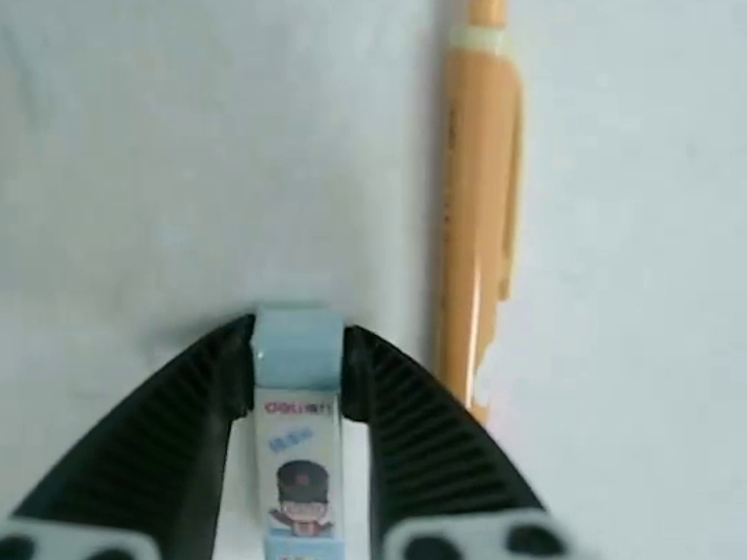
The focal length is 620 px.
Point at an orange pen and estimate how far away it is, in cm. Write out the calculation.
Position in the image: (477, 185)
Opposite edges: (441, 185), (520, 187)
Span in pixels = sqrt((520 - 441)^2 + (187 - 185)^2) = 79 px
Actual span ≈ 1.8 cm
Depth = focal length * actual span / span in pixels = 620 * 1.8 / 79 = 14.1 cm
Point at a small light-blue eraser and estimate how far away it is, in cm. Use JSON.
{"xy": [298, 469], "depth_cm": 13.8}
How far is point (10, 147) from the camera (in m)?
0.13
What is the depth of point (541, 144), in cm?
14.2
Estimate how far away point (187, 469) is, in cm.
9.6
